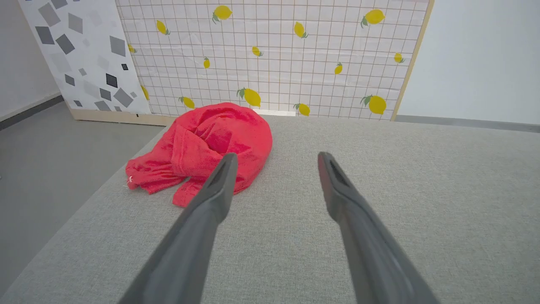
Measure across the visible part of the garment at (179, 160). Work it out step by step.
Actual size ≈ 24.2 cm
Edges: (126, 174), (271, 136)
Size in the image = √((271 − 126)² + (174 − 136)²) = 150 px
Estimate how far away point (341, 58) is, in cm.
84.8
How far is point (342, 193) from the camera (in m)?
0.082
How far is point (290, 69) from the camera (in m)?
0.898
